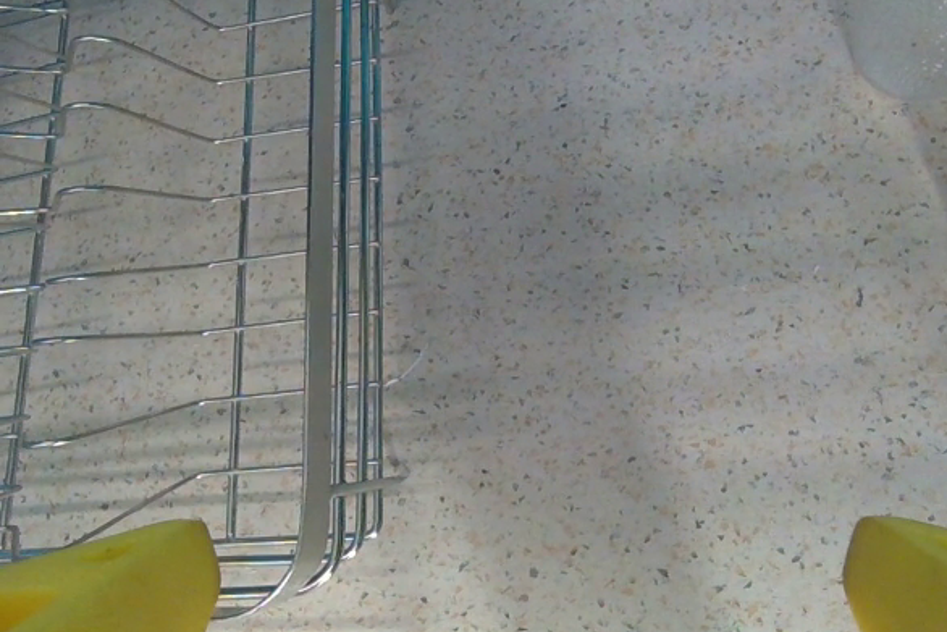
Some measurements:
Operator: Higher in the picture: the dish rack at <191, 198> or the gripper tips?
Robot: The dish rack at <191, 198>.
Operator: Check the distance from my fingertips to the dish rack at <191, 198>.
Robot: 298 mm.
